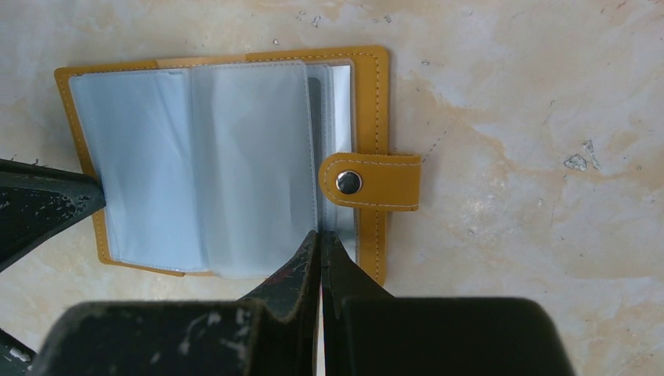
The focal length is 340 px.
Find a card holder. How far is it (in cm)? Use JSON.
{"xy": [231, 168], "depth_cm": 15.3}
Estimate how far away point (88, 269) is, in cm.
19.7
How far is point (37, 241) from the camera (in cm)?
15.9
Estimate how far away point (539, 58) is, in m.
0.121
